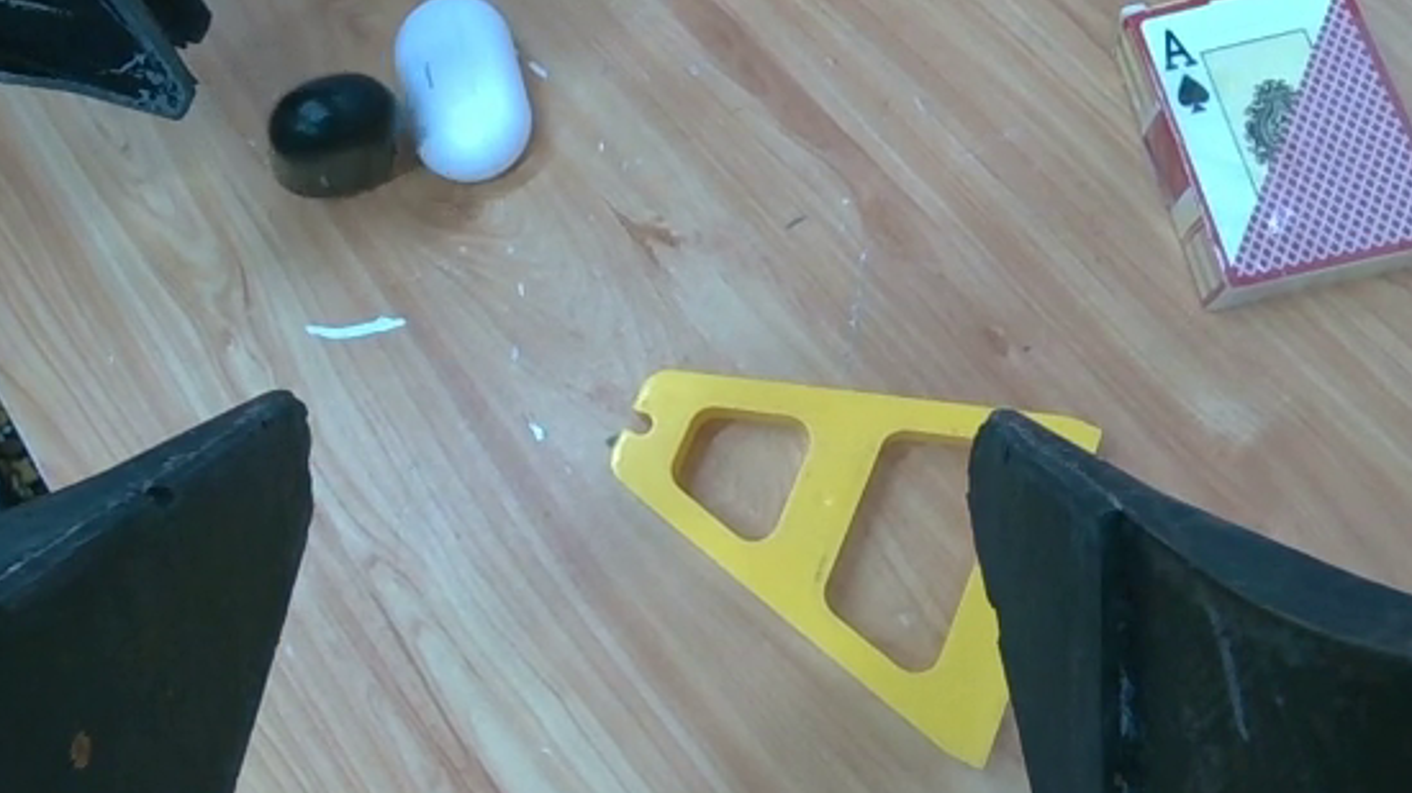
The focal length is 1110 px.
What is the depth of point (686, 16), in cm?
37.7
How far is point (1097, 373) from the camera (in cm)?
32.1
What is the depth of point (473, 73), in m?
0.354
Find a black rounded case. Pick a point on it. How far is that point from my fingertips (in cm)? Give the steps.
Where the fingertips would meet: pixel (637, 425), depth: about 14.9 cm
Black rounded case: pixel (335, 137), depth: about 33.9 cm
Forward = object depth - fingertip depth = 33.9 - 14.9 = 19.0 cm
Right of the fingertips: about -10.1 cm
Down from the fingertips: about -6.6 cm
Total distance = sqrt(forward^2 + right^2 + down^2) = sqrt(19.0^2 + (-10.1)^2 + (-6.6)^2) = 22.5 cm
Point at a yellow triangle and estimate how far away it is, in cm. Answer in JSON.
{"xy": [830, 537], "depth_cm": 30.1}
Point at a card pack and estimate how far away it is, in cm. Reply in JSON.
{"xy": [1287, 132], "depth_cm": 31.4}
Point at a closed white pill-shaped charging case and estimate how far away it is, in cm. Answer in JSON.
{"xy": [463, 83], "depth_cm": 35.2}
